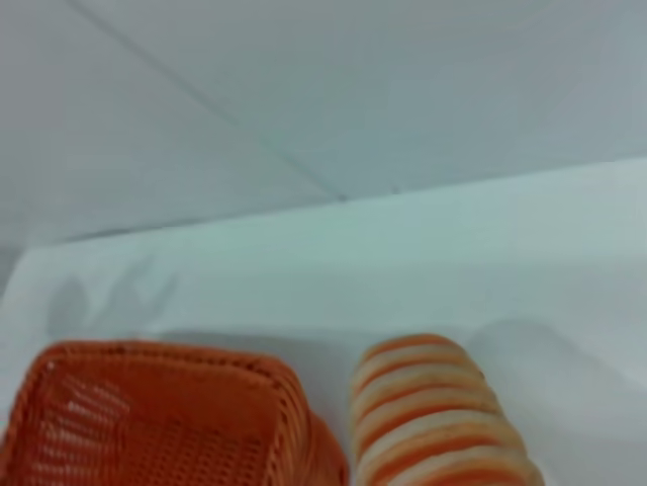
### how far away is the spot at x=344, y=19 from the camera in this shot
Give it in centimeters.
~30.4 centimeters.

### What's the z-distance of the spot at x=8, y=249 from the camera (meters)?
~0.792 meters.

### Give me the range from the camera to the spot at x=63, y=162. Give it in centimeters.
~51.3 centimeters.

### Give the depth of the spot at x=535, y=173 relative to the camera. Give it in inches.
~17.2 inches.

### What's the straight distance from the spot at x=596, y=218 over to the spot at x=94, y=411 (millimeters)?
~416 millimeters.

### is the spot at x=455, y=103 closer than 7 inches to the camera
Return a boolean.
False

